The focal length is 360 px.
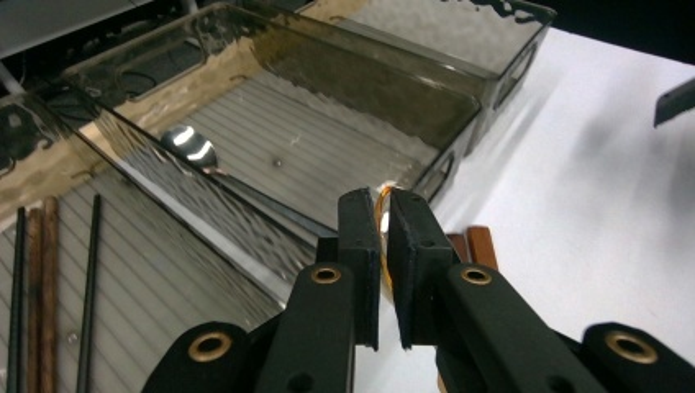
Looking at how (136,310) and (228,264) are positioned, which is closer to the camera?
(228,264)

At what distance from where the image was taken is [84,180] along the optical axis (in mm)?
285

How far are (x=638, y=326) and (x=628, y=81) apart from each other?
290mm

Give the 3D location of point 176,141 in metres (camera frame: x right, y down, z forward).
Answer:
(-0.135, -0.043, 0.279)

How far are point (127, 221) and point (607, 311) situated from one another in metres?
0.34

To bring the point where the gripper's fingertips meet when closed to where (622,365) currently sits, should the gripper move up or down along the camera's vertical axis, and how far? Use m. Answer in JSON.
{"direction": "down", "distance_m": 0.017}

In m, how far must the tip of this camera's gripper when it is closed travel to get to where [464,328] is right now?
0.06

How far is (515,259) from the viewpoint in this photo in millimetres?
250

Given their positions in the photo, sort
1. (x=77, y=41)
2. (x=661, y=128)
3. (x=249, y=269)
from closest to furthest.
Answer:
(x=249, y=269) → (x=661, y=128) → (x=77, y=41)

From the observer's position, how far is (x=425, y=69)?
26.5cm

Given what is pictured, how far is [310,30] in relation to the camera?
0.30 metres

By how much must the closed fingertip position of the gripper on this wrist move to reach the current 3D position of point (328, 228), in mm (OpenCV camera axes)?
(-23, 15, 142)

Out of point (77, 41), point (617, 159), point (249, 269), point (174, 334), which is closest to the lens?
point (174, 334)

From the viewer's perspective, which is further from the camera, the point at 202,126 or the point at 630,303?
the point at 202,126

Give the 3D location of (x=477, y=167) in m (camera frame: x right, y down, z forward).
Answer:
(0.111, -0.024, 0.303)

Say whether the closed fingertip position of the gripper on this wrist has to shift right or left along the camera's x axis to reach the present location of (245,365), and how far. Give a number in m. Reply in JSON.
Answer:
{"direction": "left", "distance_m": 0.025}

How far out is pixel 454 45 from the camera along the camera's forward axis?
1.305ft

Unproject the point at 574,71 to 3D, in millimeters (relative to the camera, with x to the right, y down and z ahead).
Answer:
(253, -140, 394)

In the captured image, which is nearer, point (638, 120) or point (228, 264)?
point (228, 264)

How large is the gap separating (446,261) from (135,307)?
0.22 meters

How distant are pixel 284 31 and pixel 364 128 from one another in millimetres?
108

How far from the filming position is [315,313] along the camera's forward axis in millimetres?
61

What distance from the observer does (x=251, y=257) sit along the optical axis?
24.3cm

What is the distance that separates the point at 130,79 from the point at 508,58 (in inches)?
14.21

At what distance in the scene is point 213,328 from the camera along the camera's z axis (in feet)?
0.20

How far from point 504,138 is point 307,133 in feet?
0.59

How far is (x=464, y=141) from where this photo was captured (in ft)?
0.78
